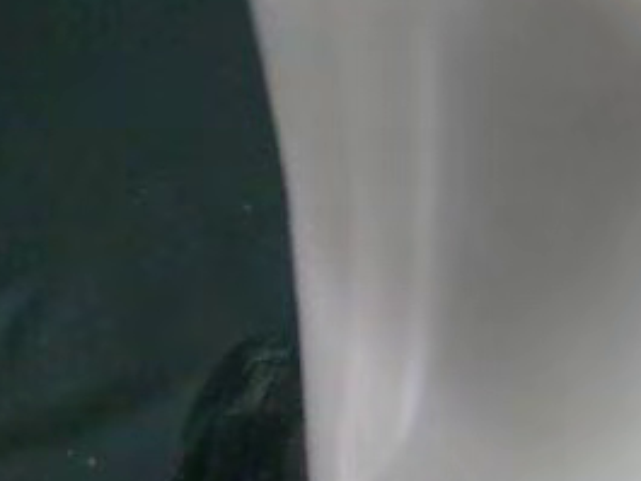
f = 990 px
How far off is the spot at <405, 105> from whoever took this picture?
56 mm

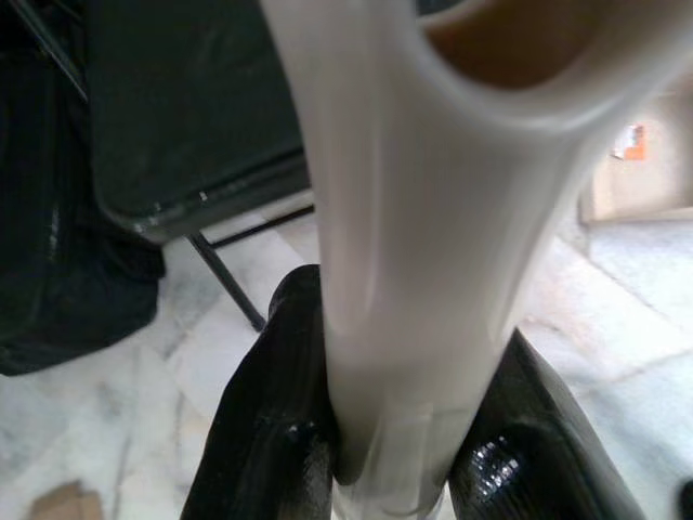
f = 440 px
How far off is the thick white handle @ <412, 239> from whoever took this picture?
49 mm

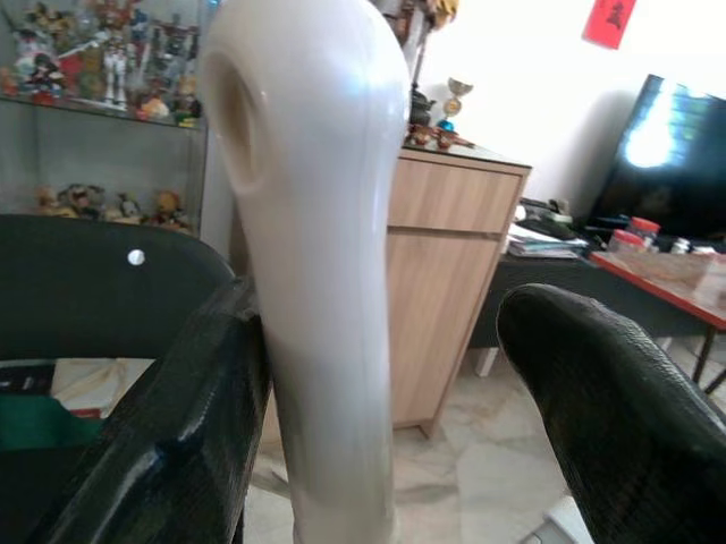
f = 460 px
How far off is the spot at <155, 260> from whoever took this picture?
640 mm

